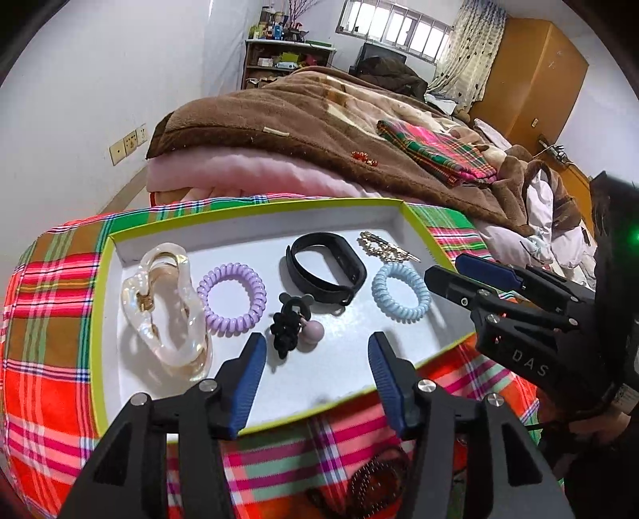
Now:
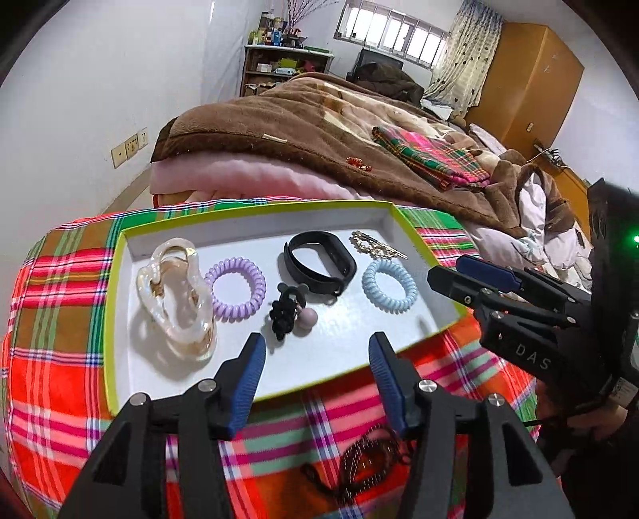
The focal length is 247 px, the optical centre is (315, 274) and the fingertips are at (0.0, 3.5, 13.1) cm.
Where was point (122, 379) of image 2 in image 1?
[112, 398]
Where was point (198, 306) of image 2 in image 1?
[189, 323]
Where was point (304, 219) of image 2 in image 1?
[308, 219]
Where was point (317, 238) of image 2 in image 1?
[322, 240]
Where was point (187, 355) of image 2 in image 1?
[180, 375]
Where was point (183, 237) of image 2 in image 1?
[175, 241]
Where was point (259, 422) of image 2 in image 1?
[261, 446]
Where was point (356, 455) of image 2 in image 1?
[365, 478]
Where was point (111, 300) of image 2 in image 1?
[97, 312]
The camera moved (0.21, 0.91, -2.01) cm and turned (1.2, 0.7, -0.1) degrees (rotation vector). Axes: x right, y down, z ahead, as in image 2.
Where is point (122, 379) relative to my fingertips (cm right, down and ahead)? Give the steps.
In image 1: (112, 398)
Lens distortion: too large to triangulate
Depth by eye ≈ 11.3 cm
Right of the camera ≈ -12.6 cm
Down from the camera ≈ 6.8 cm
Offset = (right, down, depth) - fingertips = (-12.6, 6.8, 11.3) - (0.0, 3.5, 13.1) = (-12.6, 3.3, -1.8) cm
Between the fingers? no
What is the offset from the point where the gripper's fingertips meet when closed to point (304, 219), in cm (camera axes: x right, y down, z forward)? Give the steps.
In image 1: (308, 219)
Lens distortion: small
Corrected for the turn = (308, 219) rotated by (-1.2, -0.7, 0.1) degrees = (305, 224)
Disparity in y = 224 - 219 = 5 px, too small to triangulate
Depth by eye ≈ 23.6 cm
Right of the camera ≈ -1.0 cm
Down from the camera ≈ -5.4 cm
Offset = (right, down, depth) - fingertips = (-1.0, -5.4, 23.6) - (0.0, 3.5, 13.1) = (-1.0, -8.9, 10.5) cm
Between the fingers? no
